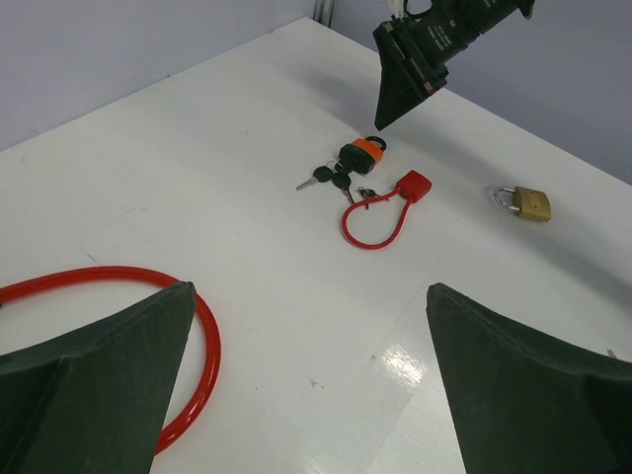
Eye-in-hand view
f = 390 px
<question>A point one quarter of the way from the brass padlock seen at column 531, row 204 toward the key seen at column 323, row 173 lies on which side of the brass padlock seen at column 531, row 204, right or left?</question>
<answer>left</answer>
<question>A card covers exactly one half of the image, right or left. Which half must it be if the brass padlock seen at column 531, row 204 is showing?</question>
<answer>left</answer>
